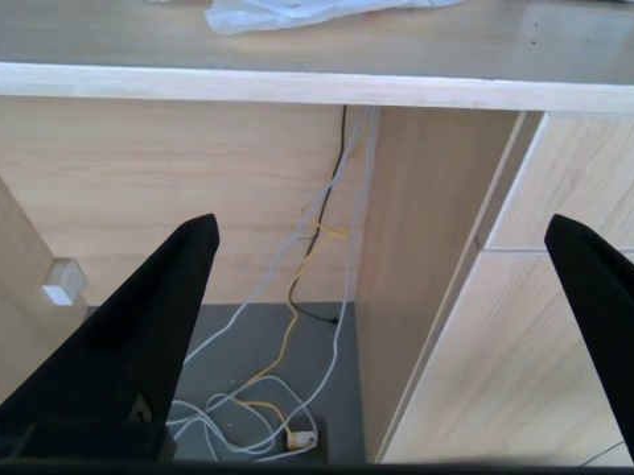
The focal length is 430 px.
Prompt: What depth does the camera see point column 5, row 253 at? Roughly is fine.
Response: 93 cm or so.

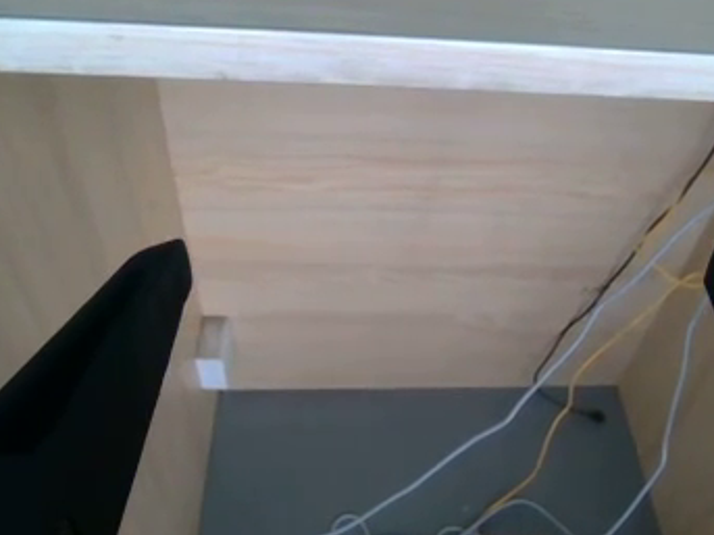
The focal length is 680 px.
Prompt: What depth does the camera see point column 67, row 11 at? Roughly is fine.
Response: 24 cm or so.

